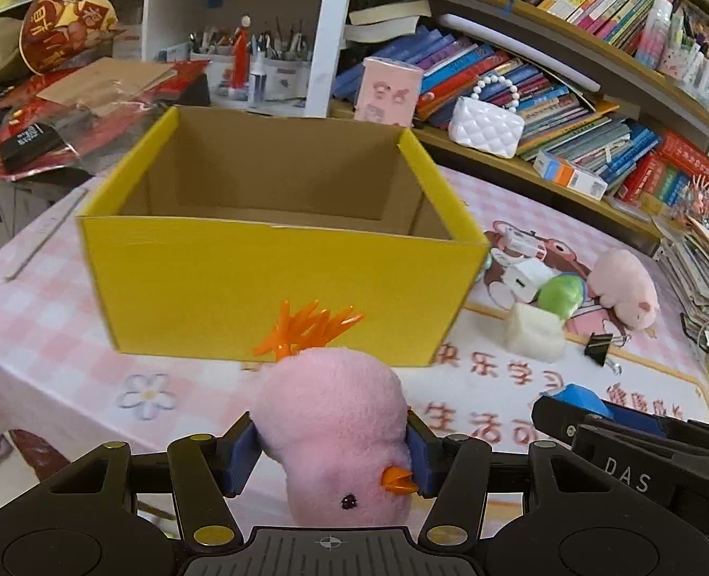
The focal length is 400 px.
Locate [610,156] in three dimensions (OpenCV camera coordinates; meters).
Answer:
(0.509, -0.270, 0.642)

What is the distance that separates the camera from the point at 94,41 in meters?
0.599

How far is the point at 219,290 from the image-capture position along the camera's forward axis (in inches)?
8.82

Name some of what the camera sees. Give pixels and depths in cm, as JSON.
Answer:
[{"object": "open yellow cardboard box", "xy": [277, 286], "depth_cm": 22.8}, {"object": "pink plush chick", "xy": [330, 424], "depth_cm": 10.8}]

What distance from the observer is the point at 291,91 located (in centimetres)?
76.0

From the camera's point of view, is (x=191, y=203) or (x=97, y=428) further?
(x=191, y=203)

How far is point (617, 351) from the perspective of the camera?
0.379 metres

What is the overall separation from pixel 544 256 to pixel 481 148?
0.849 ft

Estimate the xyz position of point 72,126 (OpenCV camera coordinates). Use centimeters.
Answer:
(-40.6, -25.0, 44.2)

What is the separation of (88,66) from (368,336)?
0.830m

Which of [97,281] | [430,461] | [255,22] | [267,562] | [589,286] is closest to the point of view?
[267,562]

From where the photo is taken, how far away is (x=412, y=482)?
0.105 metres

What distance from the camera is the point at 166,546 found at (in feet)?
0.162

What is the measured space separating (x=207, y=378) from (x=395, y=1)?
712 millimetres

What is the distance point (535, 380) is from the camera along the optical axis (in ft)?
1.043

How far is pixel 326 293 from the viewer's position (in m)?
0.238

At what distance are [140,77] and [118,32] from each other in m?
0.233
